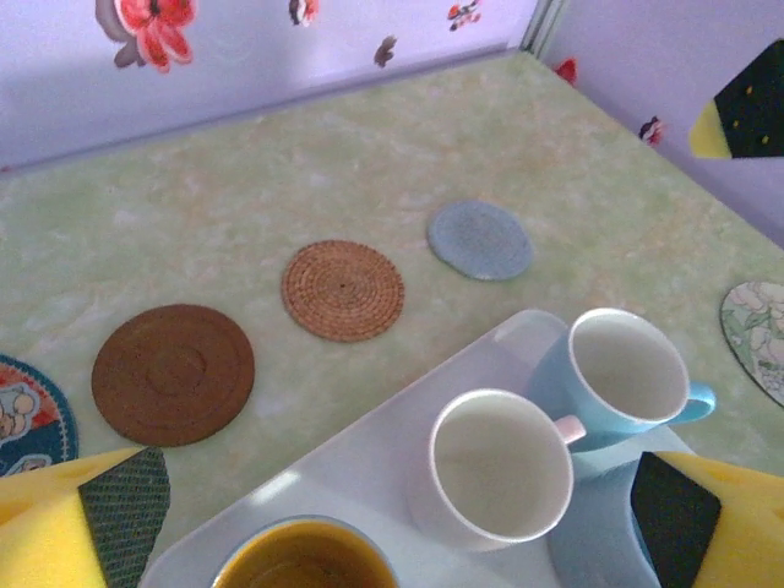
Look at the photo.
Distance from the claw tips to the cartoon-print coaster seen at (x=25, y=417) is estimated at 33.1 centimeters.
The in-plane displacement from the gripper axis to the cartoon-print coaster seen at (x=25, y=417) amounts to 24.6 centimeters to the left and 15.2 centimeters down.
